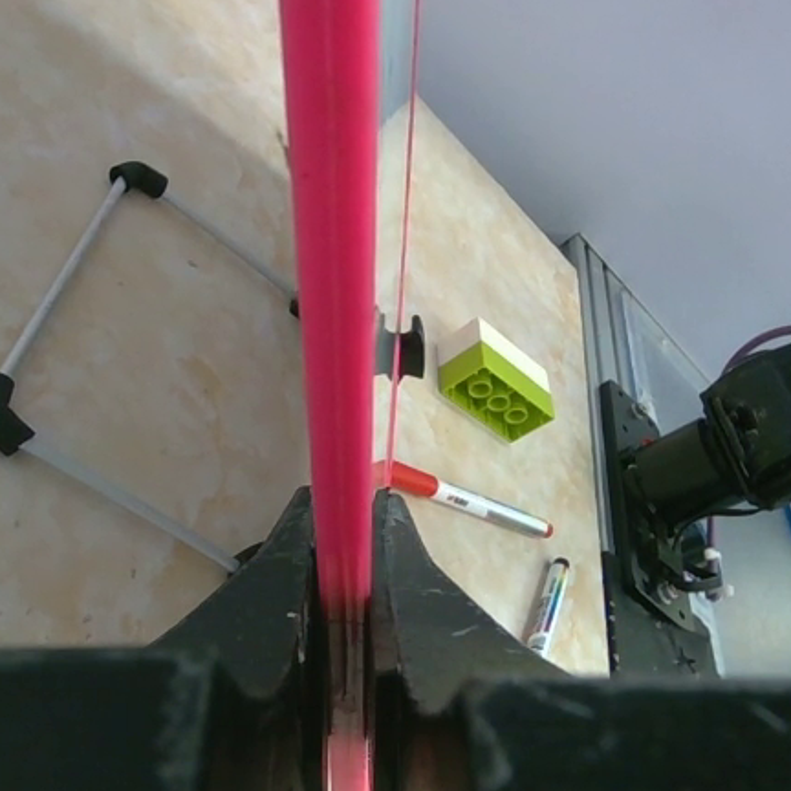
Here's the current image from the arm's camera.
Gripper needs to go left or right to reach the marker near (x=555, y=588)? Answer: right
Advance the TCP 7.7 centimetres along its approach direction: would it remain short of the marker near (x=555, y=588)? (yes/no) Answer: yes
